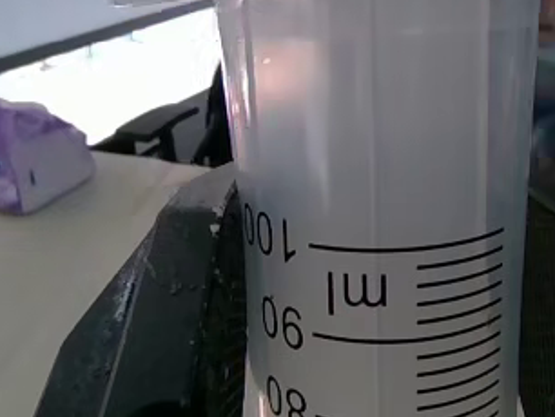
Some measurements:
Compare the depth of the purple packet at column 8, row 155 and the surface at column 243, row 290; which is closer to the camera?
the surface at column 243, row 290

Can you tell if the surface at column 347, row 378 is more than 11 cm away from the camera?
no

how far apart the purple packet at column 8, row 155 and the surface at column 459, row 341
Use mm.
approximately 586 mm

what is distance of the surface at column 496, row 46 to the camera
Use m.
approximately 0.076 m

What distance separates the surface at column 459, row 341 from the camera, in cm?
approximately 8.4 cm

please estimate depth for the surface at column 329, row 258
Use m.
approximately 0.081 m

